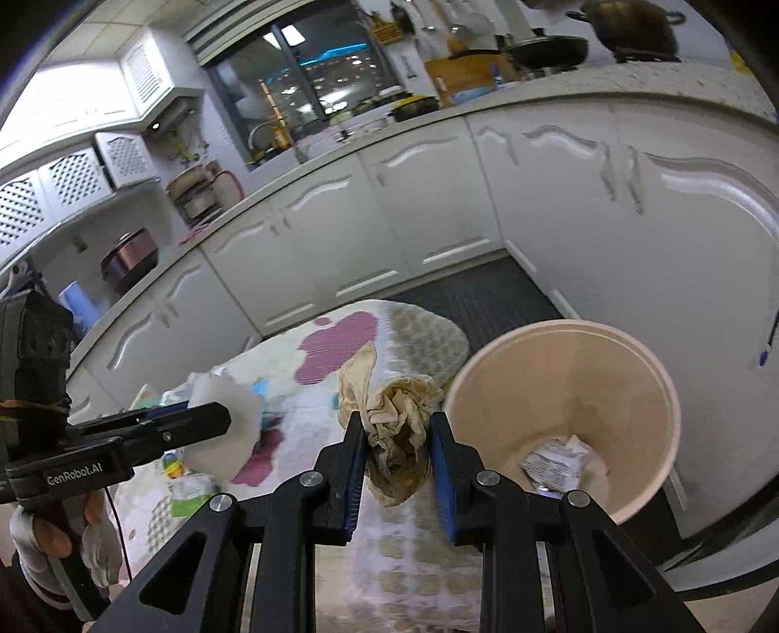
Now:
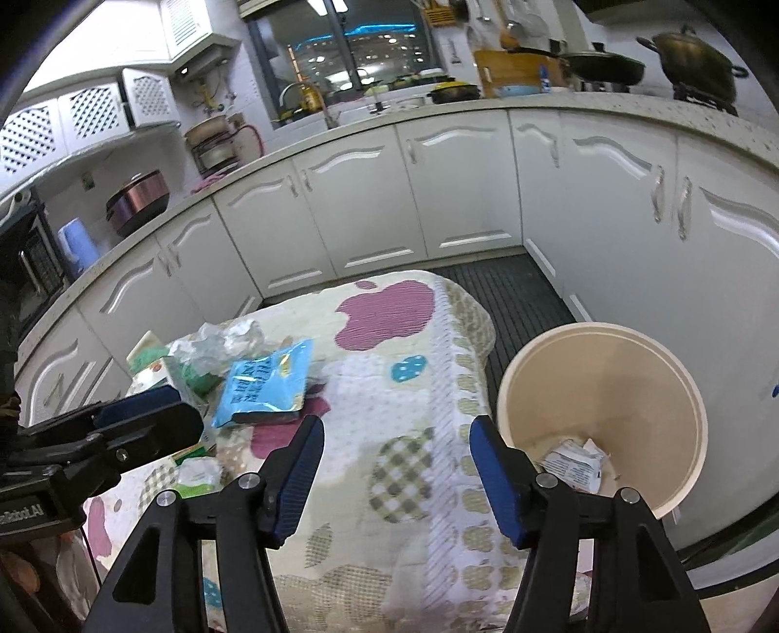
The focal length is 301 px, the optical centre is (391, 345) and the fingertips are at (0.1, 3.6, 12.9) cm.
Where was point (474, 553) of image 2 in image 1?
[388, 559]
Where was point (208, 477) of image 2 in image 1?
[203, 489]
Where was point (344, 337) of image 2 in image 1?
[302, 373]
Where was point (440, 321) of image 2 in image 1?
[380, 348]
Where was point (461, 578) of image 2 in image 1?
[377, 582]
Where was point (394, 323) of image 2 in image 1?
[343, 354]
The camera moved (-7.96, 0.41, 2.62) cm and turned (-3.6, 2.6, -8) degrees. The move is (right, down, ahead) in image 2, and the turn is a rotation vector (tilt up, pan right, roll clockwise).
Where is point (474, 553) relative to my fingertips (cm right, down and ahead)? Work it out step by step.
Same point in image 1: (388, 559)
Lens distortion: too large to triangulate
Depth by eye ≈ 14.7 cm
Right of the camera ≈ 5.1 cm
Down from the camera ≈ 12.7 cm
From the fingertips = (right, down, depth) - fingertips = (5.1, 12.7, 14.7) - (0.1, 3.6, 12.9) = (5.0, 9.1, 1.8) cm
Between the fingers? no
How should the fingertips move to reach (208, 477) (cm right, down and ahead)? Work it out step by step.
Same point in image 1: (203, 489)
Lens distortion: too large to triangulate
Depth by eye ≈ 20.9 cm
Right of the camera ≈ -16.0 cm
Down from the camera ≈ 11.6 cm
From the fingertips = (right, down, depth) - fingertips = (-16.0, 11.6, 20.9) - (0.1, 3.6, 12.9) = (-16.1, 8.0, 8.0) cm
Between the fingers? no
